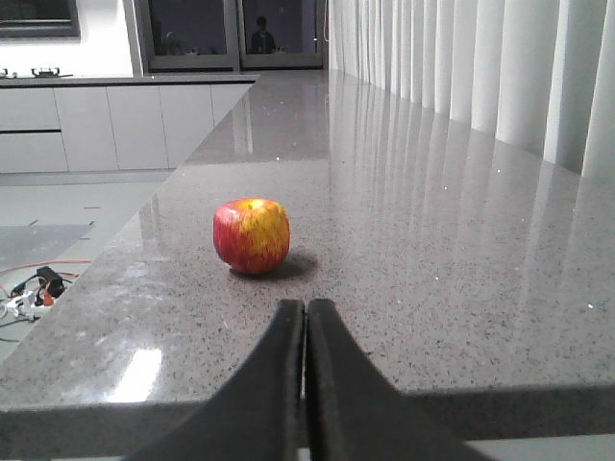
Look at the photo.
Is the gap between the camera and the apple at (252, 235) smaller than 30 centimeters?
nope

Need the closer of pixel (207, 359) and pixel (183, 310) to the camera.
pixel (207, 359)

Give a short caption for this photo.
Apple on a speckled countertop

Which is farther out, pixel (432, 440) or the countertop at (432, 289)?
the countertop at (432, 289)

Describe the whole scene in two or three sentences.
A red and yellow apple sits on a shiny, speckled grey countertop. A dark gripper reaches in from the bottom of the photo. To the left are the floor with some cables on it and a white cabinet or wall unit, and a white ridged surface runs along the right side in the background.

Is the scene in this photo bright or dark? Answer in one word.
Bright

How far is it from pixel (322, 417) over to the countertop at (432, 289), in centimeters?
34.9 centimeters

